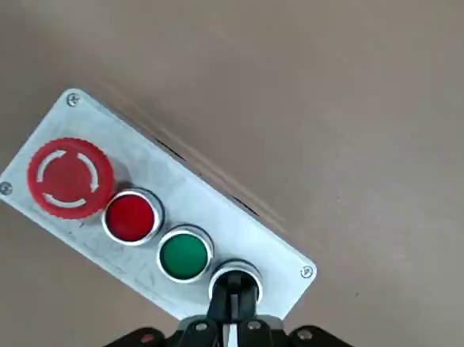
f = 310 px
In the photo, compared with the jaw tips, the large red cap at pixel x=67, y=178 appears higher.
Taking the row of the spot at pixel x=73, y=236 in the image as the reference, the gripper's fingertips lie below it.
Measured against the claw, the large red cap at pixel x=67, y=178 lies left.
